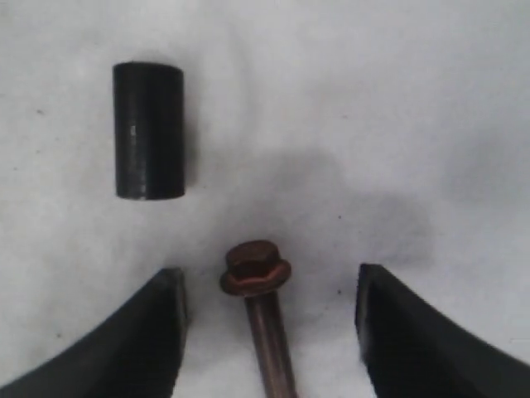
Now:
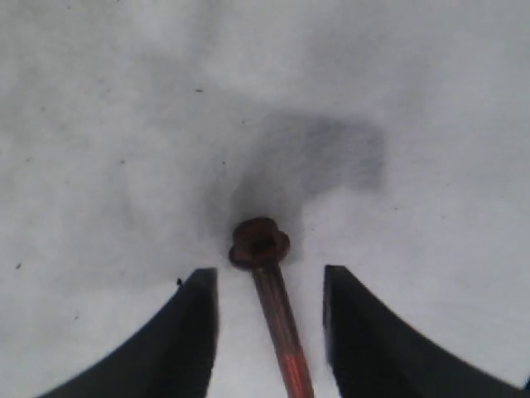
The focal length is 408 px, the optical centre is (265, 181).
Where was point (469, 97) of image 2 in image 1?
out of view
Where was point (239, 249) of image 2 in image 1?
moved
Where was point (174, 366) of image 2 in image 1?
on the gripper
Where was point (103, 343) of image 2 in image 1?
out of view
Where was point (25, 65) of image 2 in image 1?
out of view
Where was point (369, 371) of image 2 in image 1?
on the gripper
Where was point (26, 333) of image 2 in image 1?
out of view
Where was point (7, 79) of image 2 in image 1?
out of view
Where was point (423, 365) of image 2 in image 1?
on the gripper
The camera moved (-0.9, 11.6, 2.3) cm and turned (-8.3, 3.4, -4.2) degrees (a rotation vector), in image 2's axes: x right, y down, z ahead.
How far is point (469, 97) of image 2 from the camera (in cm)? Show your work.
Match in image 1: out of view, so can't triangulate
Estimated depth ≈ 14.0 cm
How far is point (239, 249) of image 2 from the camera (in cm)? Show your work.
Match in image 1: it moved, so can't triangulate
Estimated depth ≈ 13.6 cm
